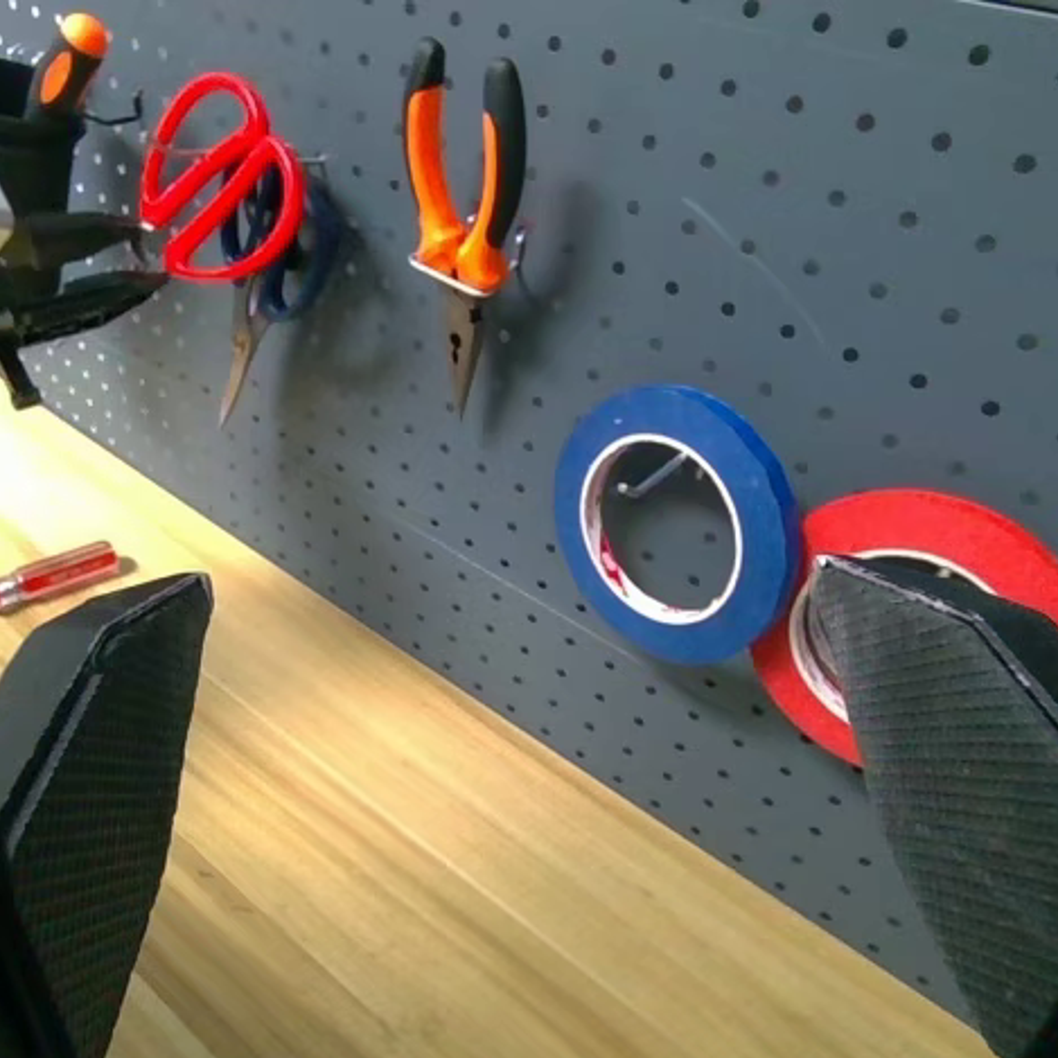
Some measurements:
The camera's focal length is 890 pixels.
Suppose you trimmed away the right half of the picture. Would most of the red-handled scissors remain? Yes
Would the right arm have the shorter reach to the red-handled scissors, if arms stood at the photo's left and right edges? No
